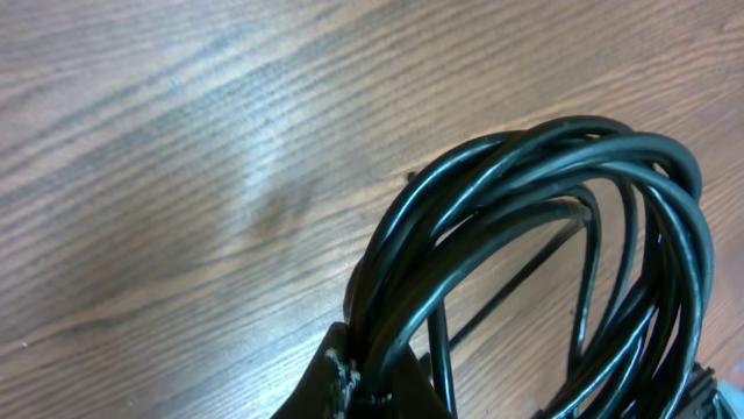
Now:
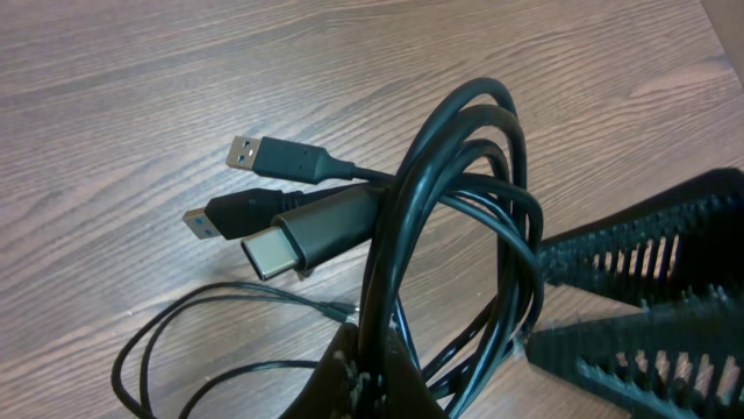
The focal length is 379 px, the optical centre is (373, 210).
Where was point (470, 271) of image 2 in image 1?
[513, 260]
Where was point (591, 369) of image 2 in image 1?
moved
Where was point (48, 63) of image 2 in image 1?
out of view
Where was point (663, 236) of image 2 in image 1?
moved
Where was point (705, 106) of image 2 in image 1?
out of view
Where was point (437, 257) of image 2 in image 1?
hidden
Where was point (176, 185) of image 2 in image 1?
[86, 135]
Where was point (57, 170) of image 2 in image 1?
out of view
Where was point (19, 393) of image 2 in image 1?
out of view
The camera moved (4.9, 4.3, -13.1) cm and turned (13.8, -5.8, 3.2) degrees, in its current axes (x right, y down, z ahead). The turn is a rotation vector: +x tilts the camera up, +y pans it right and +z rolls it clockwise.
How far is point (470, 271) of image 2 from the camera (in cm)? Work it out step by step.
Match in image 1: (513, 260)
Lens distortion: small
Without the rotation = (513, 260) rotated by (-13.8, 5.8, -3.2) degrees = (575, 352)
Parallax in x = 575 - 470 = 105 px
Pixels from centre = 575 - 373 = 202 px
Depth = (focal length * move right - pixels from centre * move ahead) / parallax = (379 * 4.9 - 202 * (-13.1)) / 105 = (1857.1 - (-2646.2)) / 105 = 4503.3 / 105 = 42.9 cm
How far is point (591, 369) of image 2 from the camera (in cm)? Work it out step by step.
Match in image 1: it moved, so can't triangulate
Estimated depth: about 11.9 cm
